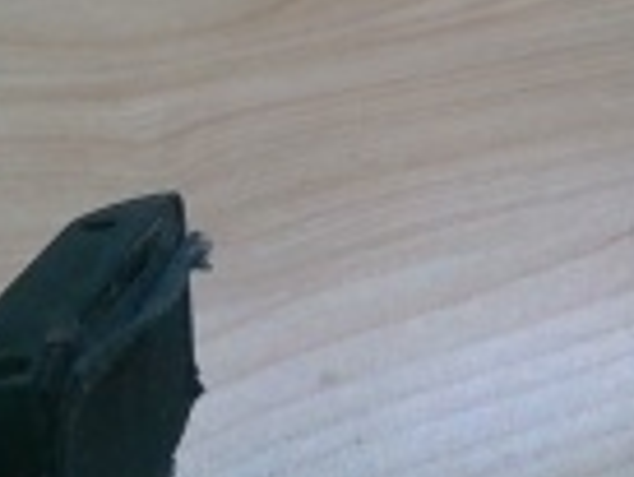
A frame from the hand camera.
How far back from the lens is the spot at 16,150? About 22.4 centimeters from the camera.
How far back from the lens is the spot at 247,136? About 23.3 centimeters from the camera.
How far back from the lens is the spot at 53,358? About 7.1 centimeters from the camera.
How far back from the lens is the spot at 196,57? About 24.8 centimeters from the camera.
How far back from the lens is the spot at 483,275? About 21.5 centimeters from the camera.
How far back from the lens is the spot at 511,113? About 24.7 centimeters from the camera.
